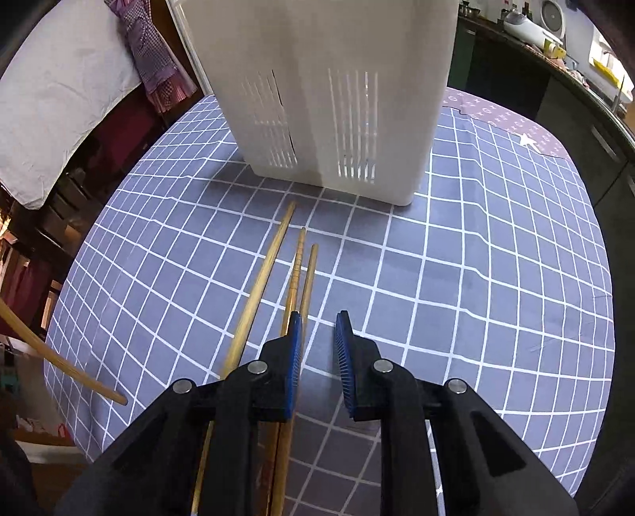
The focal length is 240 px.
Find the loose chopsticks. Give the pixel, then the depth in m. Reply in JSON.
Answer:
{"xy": [296, 262], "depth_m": 0.154}

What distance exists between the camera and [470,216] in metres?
0.152

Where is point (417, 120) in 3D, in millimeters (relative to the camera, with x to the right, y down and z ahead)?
(50, -69, 97)

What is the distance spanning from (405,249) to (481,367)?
0.090 meters

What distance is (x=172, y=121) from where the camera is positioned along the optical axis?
1.037 meters

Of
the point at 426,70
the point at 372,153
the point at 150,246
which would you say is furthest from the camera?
the point at 150,246

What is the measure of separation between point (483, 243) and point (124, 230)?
0.324 meters

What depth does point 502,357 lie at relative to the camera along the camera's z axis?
0.357ft

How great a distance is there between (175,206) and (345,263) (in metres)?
0.166

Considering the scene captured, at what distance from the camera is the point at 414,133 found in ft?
0.343

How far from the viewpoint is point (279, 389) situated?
0.238ft

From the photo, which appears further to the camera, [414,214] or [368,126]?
[414,214]

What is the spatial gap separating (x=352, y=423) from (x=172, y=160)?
1.011 feet

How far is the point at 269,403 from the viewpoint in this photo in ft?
0.216

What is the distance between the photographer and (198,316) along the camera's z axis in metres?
0.147

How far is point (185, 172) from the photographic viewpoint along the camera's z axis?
22.0cm

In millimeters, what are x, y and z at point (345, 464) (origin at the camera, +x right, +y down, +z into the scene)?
(16, 109, 98)

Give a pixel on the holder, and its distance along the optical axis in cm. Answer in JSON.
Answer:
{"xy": [318, 99], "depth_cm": 10.7}

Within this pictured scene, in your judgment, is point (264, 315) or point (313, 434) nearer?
point (313, 434)

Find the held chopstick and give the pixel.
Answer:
(60, 363)
